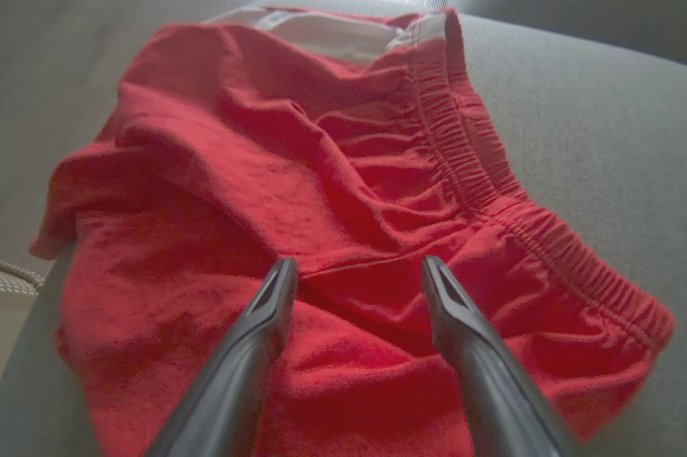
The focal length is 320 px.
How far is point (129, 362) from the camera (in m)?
0.095
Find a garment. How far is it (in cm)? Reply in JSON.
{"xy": [298, 143], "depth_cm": 13.9}
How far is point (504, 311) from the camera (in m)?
0.108
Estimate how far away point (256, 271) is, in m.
0.114
